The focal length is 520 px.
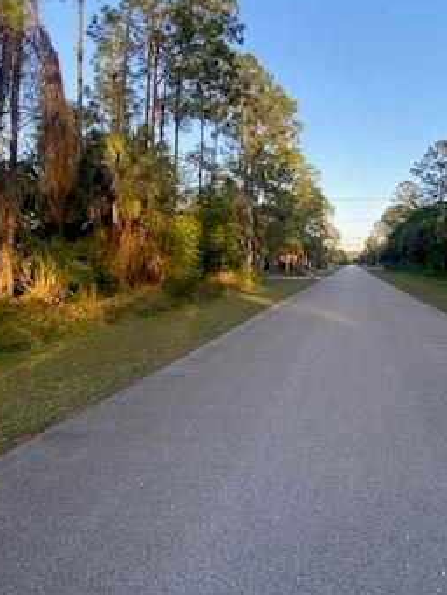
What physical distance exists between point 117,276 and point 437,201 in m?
39.9

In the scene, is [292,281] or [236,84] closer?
[236,84]

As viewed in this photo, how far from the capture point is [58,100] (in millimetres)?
13753

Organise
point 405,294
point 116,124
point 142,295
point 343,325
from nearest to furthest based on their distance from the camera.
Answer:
1. point 343,325
2. point 142,295
3. point 116,124
4. point 405,294

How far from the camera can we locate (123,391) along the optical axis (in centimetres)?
647

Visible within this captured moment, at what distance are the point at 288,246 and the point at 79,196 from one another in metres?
31.7

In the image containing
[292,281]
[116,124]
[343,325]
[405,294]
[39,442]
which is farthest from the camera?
[292,281]

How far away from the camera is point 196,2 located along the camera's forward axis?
20.2m

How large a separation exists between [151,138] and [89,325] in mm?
9233

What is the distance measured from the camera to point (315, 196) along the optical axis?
2090 inches

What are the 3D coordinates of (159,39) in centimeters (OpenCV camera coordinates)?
(-247, -1031, 2045)

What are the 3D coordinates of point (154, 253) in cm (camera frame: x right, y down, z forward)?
(-214, -147, 1699)

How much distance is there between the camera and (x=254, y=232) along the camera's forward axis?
1315 inches

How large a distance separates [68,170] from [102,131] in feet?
14.3

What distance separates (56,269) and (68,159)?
2.94 meters

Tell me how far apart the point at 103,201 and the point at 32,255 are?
116 inches

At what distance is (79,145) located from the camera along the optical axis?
14.6 m

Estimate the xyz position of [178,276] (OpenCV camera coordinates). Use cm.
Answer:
(-145, -79, 1809)

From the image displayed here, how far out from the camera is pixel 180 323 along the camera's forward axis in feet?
41.9

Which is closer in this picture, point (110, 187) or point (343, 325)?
point (343, 325)

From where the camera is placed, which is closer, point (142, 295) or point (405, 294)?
point (142, 295)

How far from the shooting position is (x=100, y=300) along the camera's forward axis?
14.4 meters

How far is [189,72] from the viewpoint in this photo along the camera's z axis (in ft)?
71.7
